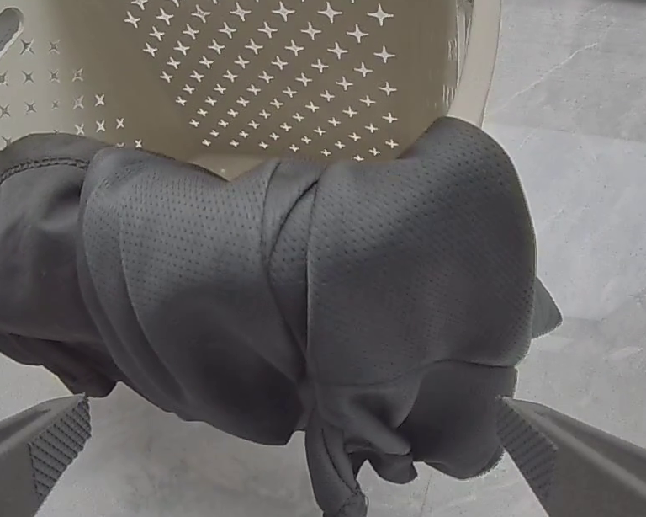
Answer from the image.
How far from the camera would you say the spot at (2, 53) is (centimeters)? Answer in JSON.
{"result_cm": 28.5}
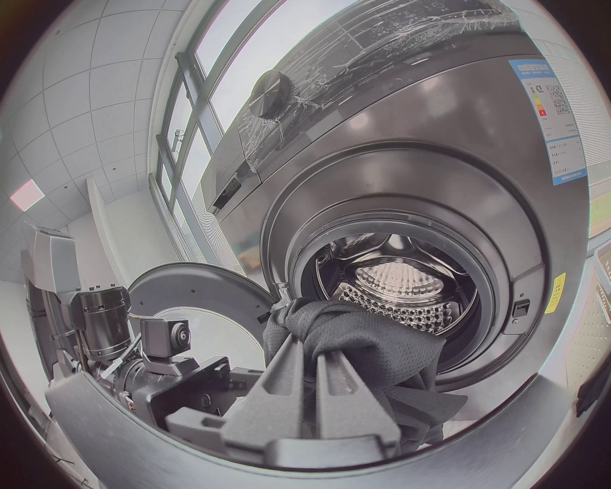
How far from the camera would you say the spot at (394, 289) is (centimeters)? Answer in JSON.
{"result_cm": 47.8}
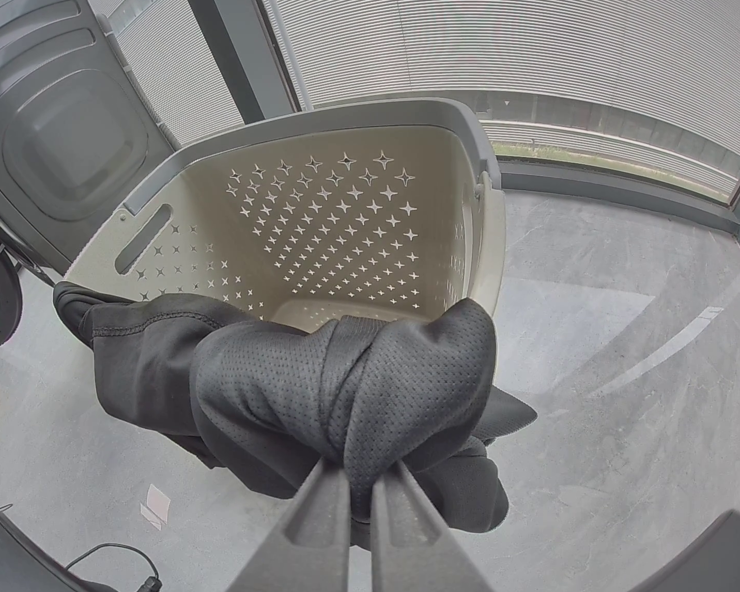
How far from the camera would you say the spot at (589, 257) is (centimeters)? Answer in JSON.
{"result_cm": 48.6}
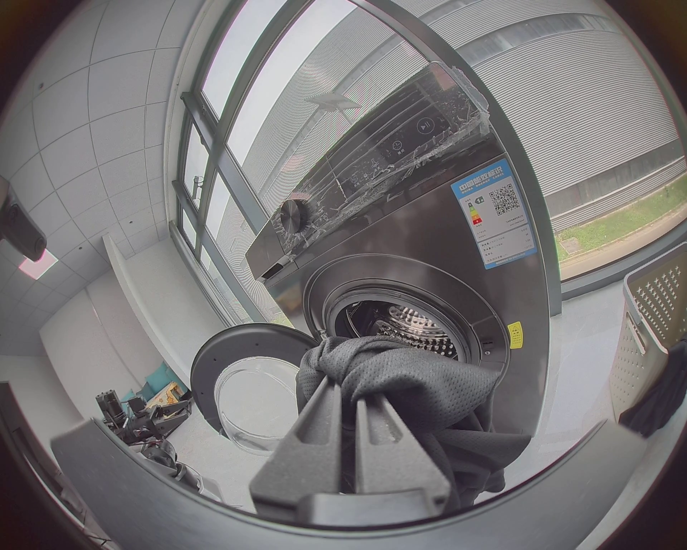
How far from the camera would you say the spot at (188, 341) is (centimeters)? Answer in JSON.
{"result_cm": 263.6}
